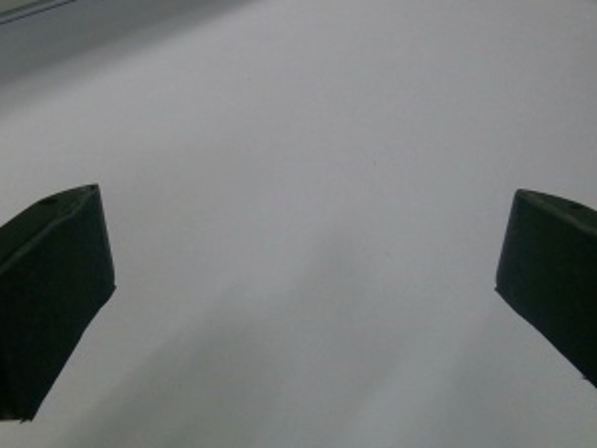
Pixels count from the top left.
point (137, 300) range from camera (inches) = 5
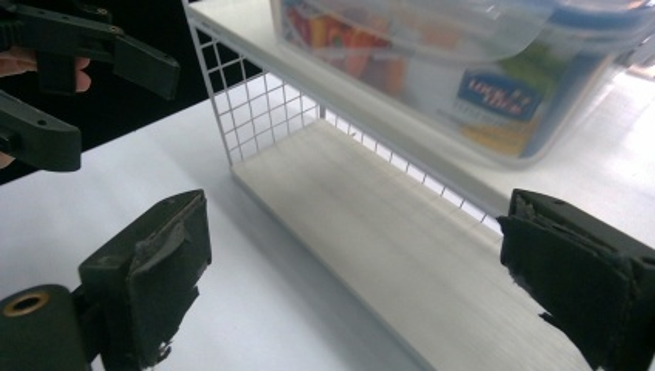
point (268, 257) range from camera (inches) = 14
